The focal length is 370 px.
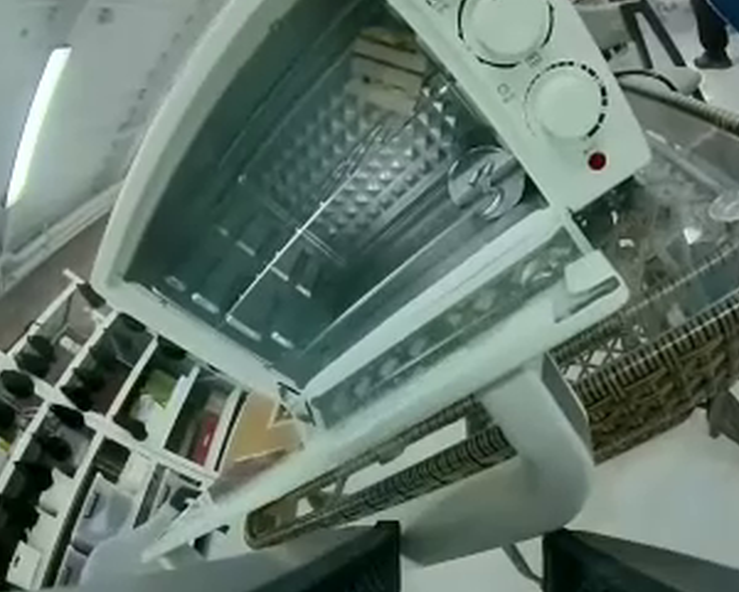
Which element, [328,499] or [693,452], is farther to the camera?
[693,452]

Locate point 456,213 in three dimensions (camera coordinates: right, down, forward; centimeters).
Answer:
(7.7, -7.7, 33.1)

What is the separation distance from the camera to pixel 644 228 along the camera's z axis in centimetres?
21.8

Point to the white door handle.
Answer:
(525, 455)

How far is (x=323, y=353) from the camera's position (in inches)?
16.08

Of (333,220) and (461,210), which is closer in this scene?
(461,210)

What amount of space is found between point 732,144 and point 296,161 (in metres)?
0.473

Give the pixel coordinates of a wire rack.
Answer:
(338, 181)

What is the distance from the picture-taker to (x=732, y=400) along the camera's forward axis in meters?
0.308

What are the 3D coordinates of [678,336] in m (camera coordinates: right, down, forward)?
(0.146, 0.016, 0.137)

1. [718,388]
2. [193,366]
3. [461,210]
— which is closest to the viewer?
[718,388]

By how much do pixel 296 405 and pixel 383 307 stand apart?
14.9 centimetres

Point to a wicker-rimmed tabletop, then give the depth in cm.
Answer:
(737, 331), 12.1 cm

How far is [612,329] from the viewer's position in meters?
0.189

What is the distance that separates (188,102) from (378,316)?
23.0cm

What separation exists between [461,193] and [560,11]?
0.549ft

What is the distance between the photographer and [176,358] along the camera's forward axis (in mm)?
3338

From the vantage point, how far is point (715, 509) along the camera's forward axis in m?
0.404

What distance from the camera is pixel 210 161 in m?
0.313

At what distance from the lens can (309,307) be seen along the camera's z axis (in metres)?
0.489
